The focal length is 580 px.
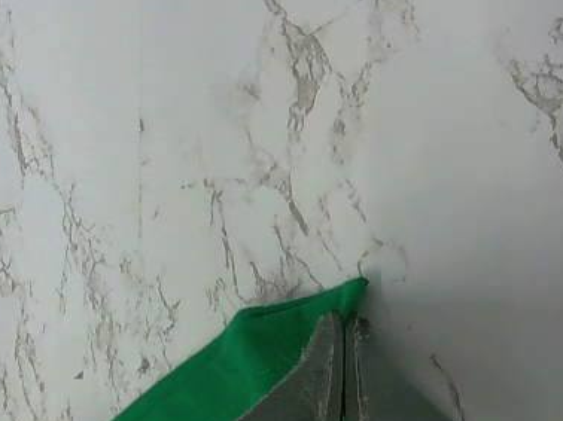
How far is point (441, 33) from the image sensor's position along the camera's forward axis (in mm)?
143

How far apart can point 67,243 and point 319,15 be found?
0.133 meters

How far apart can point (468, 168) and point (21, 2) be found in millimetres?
216

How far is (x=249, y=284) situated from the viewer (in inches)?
6.92

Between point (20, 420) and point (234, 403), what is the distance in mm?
123

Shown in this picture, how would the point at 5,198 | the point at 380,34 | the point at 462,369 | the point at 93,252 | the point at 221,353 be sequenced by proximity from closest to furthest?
the point at 462,369 < the point at 380,34 < the point at 221,353 < the point at 93,252 < the point at 5,198

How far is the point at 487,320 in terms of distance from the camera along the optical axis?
130 millimetres

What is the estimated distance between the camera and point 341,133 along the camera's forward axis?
15.9 centimetres

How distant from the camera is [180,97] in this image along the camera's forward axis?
200mm

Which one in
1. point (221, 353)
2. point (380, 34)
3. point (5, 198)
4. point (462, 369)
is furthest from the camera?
point (5, 198)

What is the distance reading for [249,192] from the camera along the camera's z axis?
178 mm

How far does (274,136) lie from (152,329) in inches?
3.13

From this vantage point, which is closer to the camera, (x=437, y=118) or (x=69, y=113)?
(x=437, y=118)

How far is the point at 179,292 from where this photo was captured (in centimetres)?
19.4

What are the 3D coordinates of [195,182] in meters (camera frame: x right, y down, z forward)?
(-0.027, -0.009, 0.193)

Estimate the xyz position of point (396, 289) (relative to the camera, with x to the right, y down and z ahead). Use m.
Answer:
(0.029, 0.020, 0.145)

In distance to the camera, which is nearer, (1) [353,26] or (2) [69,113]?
(1) [353,26]

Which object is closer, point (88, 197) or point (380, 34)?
point (380, 34)

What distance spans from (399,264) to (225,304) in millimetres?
61

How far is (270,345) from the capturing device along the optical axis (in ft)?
0.546

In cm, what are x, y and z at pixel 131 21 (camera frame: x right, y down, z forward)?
(-5.2, -6.7, 22.0)

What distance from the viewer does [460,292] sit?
13.4 cm

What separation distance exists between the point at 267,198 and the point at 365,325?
5.3 cm
